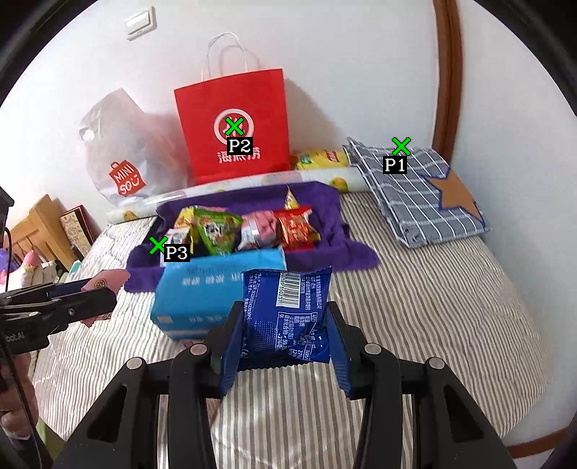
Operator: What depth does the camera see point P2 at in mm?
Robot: 401 millimetres
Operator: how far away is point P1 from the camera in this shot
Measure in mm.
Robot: 540 millimetres
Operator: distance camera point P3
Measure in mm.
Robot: 360 millimetres
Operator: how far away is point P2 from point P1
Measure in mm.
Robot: 471 millimetres
